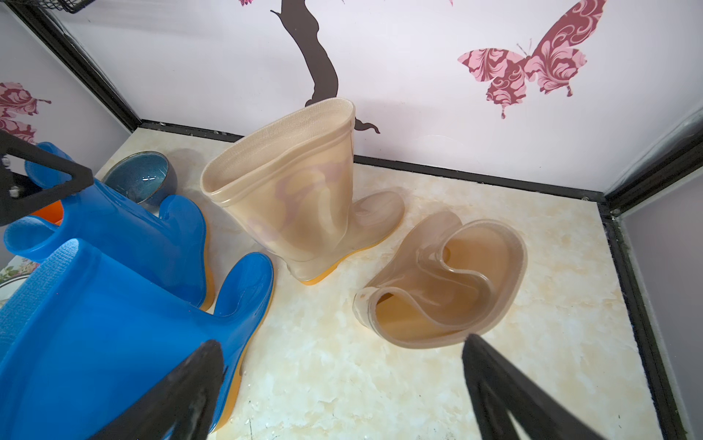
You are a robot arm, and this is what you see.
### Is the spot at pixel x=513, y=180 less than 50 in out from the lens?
Yep

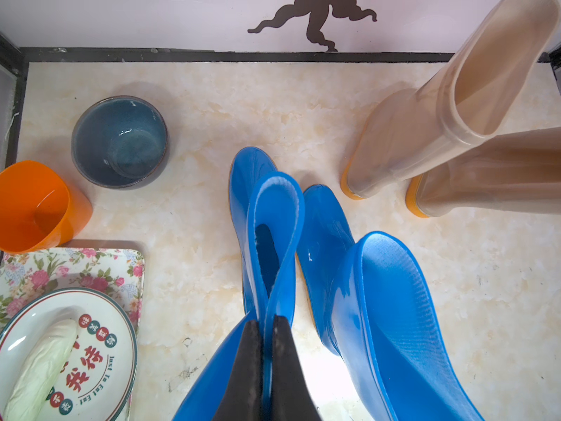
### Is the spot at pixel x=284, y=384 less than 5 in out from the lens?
Yep

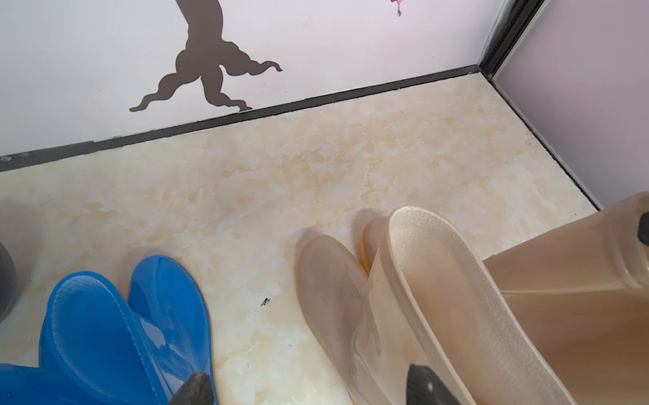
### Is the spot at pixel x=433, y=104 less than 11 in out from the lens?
Nope

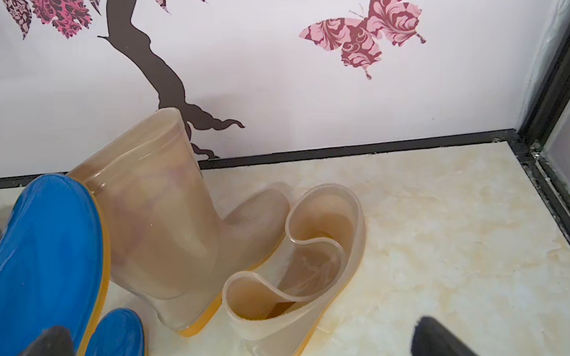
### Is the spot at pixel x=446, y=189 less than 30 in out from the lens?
Yep

